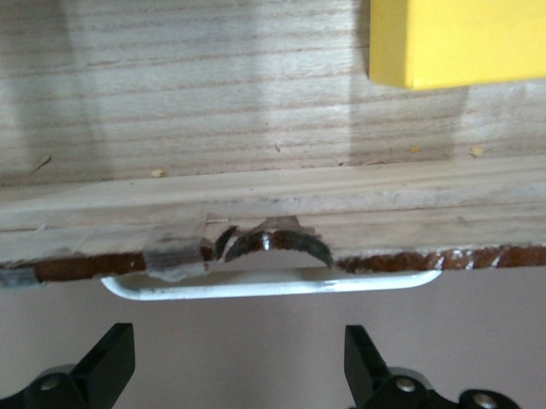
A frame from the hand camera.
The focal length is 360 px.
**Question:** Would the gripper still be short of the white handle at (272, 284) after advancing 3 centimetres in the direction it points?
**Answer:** Yes

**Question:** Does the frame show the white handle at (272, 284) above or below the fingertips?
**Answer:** The white handle at (272, 284) appears above the fingertips in the frame.

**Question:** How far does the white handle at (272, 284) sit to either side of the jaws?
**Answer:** The side offset from the fingertips to the white handle at (272, 284) works out to 0.017 metres right.

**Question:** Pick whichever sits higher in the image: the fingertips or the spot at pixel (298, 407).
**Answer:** The fingertips are higher in the image.

